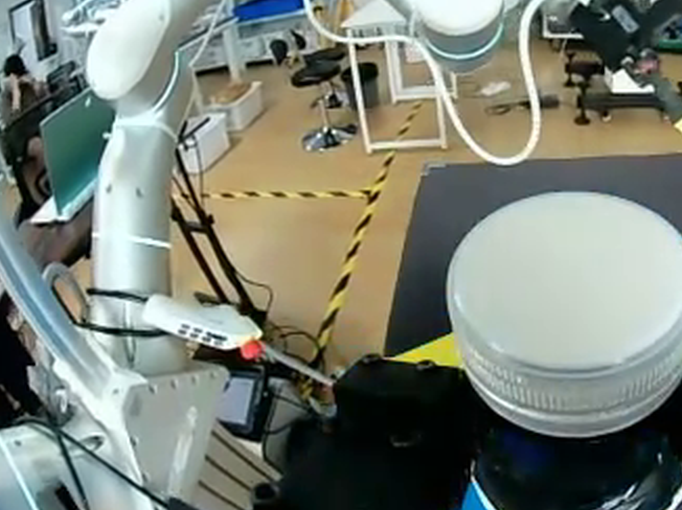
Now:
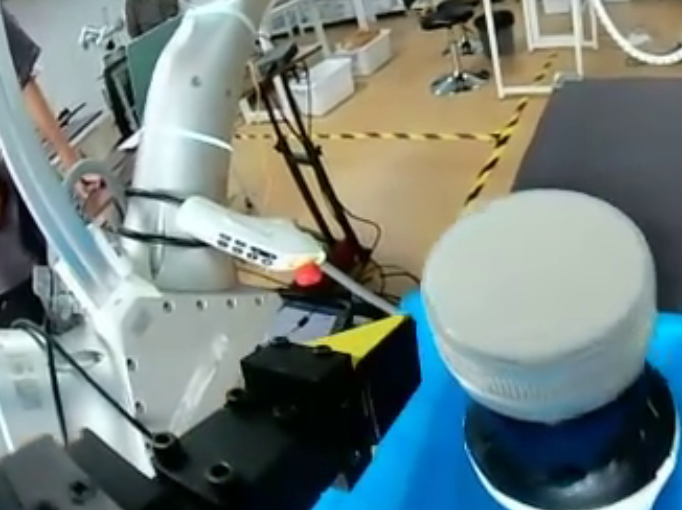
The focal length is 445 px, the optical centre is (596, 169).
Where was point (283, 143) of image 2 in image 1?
[177, 212]
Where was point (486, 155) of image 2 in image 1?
[359, 212]
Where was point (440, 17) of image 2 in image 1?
[309, 74]
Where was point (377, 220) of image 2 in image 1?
[268, 283]
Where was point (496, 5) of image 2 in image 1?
[361, 55]
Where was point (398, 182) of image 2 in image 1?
[281, 243]
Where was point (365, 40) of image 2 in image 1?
[238, 94]
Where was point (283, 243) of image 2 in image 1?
[231, 327]
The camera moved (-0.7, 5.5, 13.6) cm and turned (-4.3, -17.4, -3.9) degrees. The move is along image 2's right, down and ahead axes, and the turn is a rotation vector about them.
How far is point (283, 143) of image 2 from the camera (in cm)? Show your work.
Same point in image 1: (177, 212)
Lens distortion: too large to triangulate
Estimated depth ≈ 113.5 cm
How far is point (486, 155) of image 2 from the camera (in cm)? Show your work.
Same point in image 1: (359, 212)
Lens distortion: too large to triangulate
Estimated depth ≈ 185.3 cm
